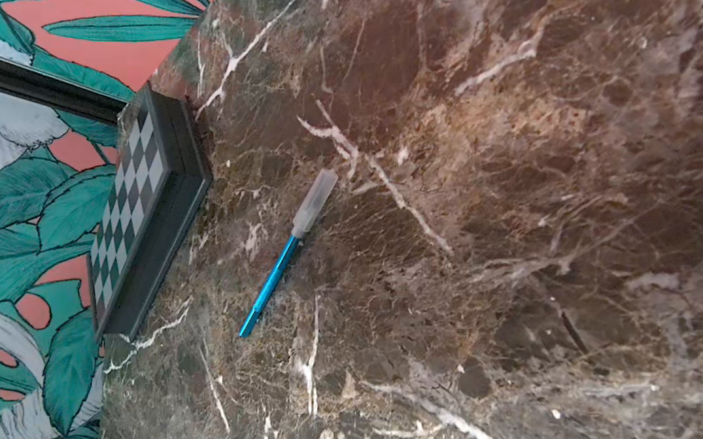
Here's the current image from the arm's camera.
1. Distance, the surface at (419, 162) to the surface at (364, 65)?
3.2 inches
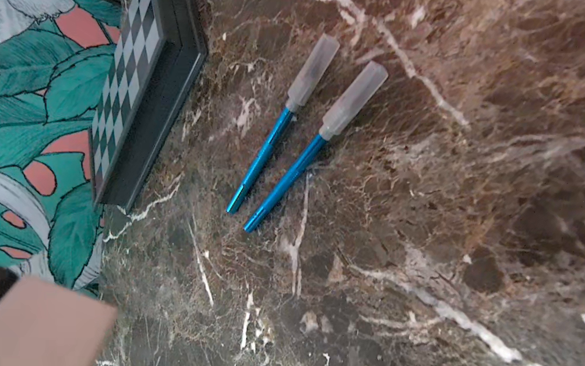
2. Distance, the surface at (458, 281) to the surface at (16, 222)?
25.5 inches
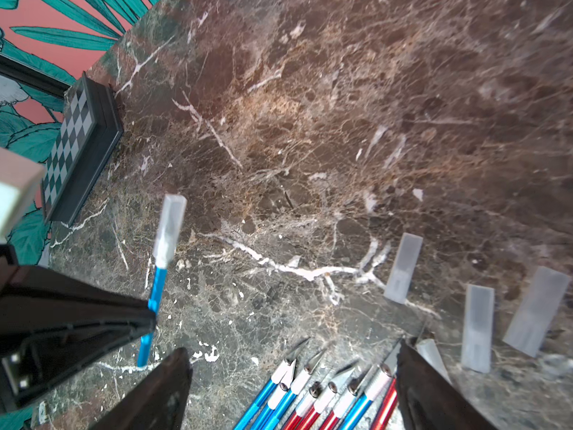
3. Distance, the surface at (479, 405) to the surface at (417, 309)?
2.1 inches
